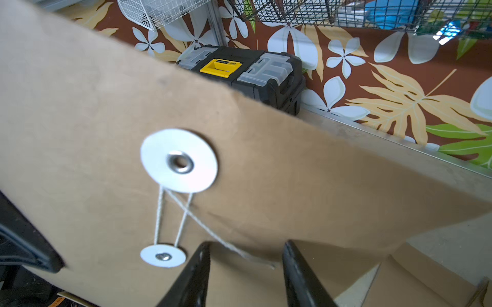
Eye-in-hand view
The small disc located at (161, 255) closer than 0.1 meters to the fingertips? Yes.
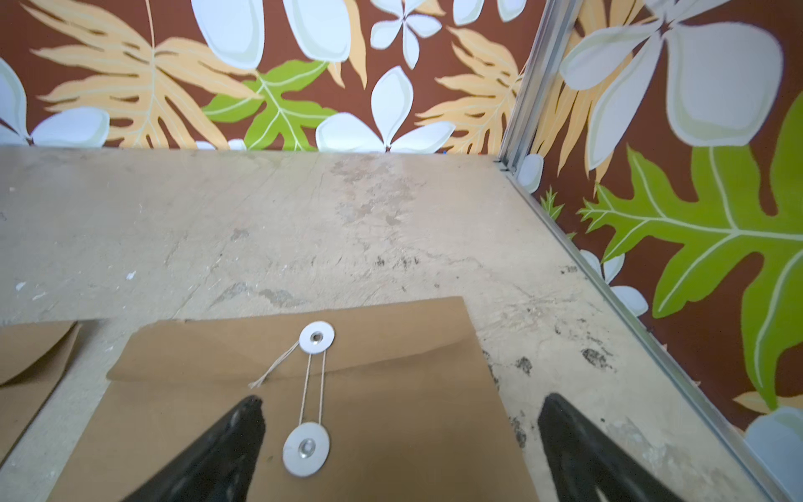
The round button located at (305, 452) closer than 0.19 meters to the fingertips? Yes.
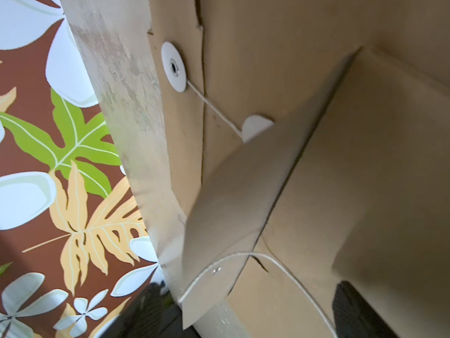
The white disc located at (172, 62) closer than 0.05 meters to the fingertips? No.
